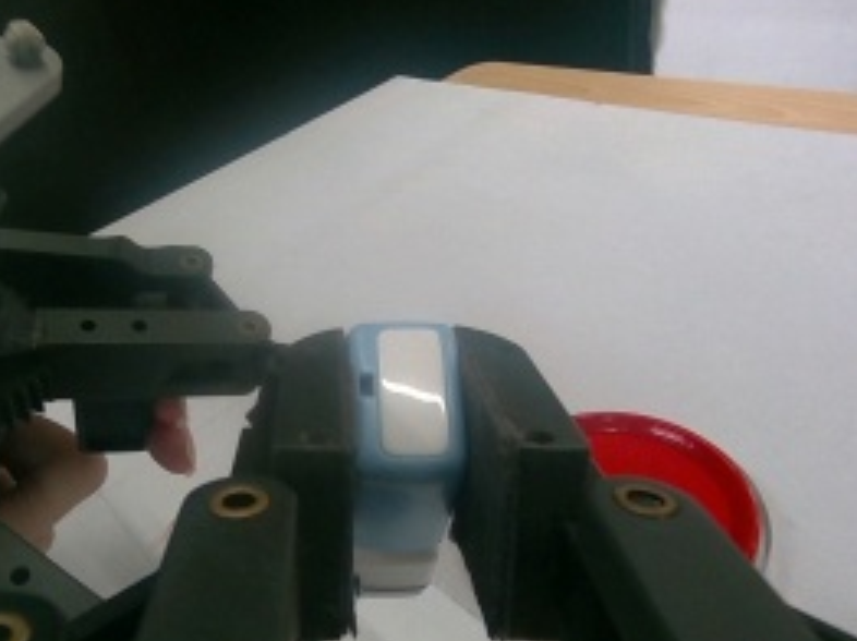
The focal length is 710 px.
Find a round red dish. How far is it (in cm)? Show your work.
Location: (646, 446)
Edge pixels: (583, 413), (768, 524)
Size in the image = √((768 − 583)² + (524 − 413)²) = 216 px
Physical size ≈ 6.2 cm
Distance from the camera = focal length × physical size ÷ size in the image = 710 × 6.2 ÷ 216 = 20.4 cm
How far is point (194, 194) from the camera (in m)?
0.501
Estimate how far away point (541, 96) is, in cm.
49.6
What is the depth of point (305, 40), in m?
1.153
